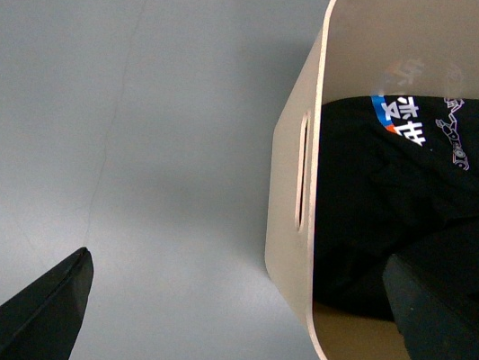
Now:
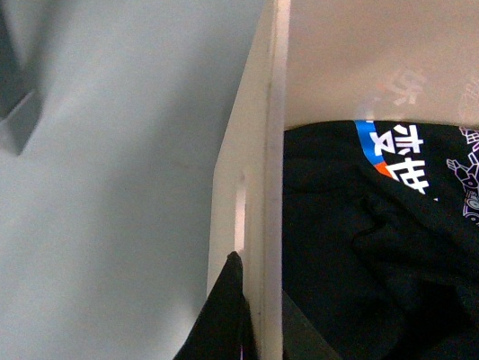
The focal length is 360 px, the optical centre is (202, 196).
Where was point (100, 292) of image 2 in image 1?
[164, 211]
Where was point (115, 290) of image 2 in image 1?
[175, 210]
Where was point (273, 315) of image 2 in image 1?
on the gripper
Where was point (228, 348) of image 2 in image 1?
on the gripper
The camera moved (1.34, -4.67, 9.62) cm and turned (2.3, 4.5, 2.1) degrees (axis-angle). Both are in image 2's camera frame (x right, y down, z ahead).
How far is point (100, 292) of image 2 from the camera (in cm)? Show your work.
In image 1: (164, 211)
Lens distortion: small
Without the rotation = (164, 211) rotated by (-2.3, -4.5, -2.1) degrees = (136, 228)
Disparity in y = 228 - 292 = -64 px
Pixels from centre = 228 - 196 = 32 px
Depth = (focal length * move down - pixels from centre * move ahead) / disparity = (360 * (-4.67) - 32 * 9.62) / (-64) = (-1681.2 - 307.84) / (-64) = -1989.04 / (-64) = 31.1 cm
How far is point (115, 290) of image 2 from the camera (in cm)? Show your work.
In image 1: (175, 210)
Lens distortion: small
Without the rotation = (175, 210) rotated by (-2.3, -4.5, -2.1) degrees = (147, 226)
Disparity in y = 226 - 290 = -64 px
Pixels from centre = 226 - 196 = 30 px
Depth = (focal length * move down - pixels from centre * move ahead) / disparity = (360 * (-4.67) - 30 * 9.62) / (-64) = (-1681.2 - 288.6) / (-64) = -1969.8 / (-64) = 30.8 cm
